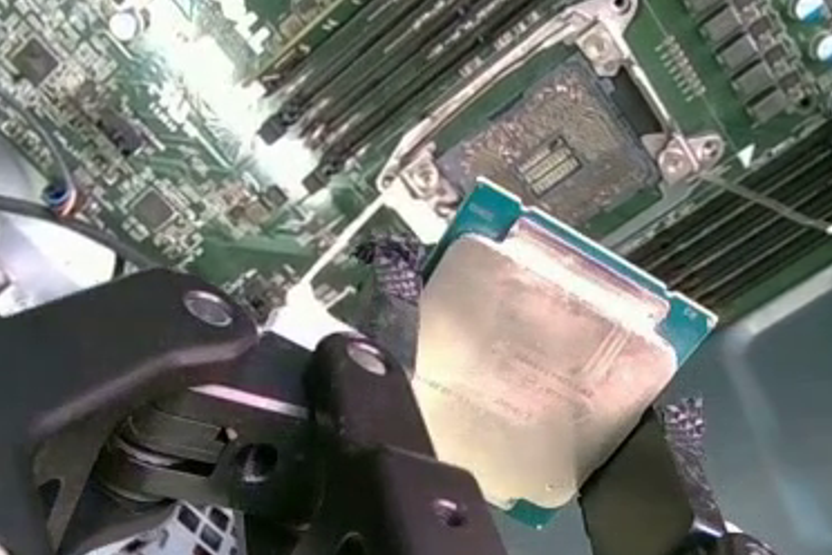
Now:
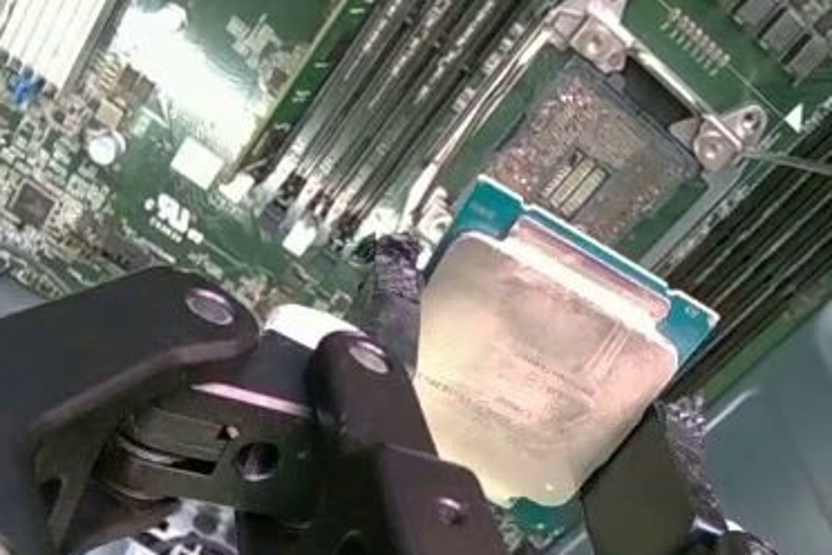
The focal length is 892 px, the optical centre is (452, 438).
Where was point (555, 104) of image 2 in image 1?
[550, 91]
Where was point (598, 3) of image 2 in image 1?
[607, 13]
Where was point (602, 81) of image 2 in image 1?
[595, 82]
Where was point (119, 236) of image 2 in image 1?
[115, 112]
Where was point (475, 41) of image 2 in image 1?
[494, 17]
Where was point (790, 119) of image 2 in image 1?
[742, 155]
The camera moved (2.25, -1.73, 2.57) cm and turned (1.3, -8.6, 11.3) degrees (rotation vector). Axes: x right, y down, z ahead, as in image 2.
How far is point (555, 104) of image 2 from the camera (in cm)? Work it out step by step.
Same point in image 1: (550, 91)
Lens distortion: small
Corrected for the turn = (550, 91) rotated by (-1.3, 8.6, -11.3) degrees = (617, 81)
Disparity in x = 617 − 555 = 62 px
Pixels from centre = 617 − 452 = 165 px
Depth = (focal length × move right − pixels from centre × move ahead) / disparity = (892 × 2.25 − 165 × 2.57) / 62 = (2007 − 424.05) / 62 = 1582.95 / 62 = 25.5 cm
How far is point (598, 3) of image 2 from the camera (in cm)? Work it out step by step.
Same point in image 1: (607, 13)
Lens distortion: small
Corrected for the turn = (607, 13) rotated by (-1.3, 8.6, -11.3) degrees = (658, -11)
Disparity in x = 658 − 598 = 60 px
Pixels from centre = 658 − 452 = 206 px
Depth = (focal length × move right − pixels from centre × move ahead) / disparity = (892 × 2.25 − 206 × 2.57) / 60 = (2007 − 529.42) / 60 = 1477.58 / 60 = 24.6 cm
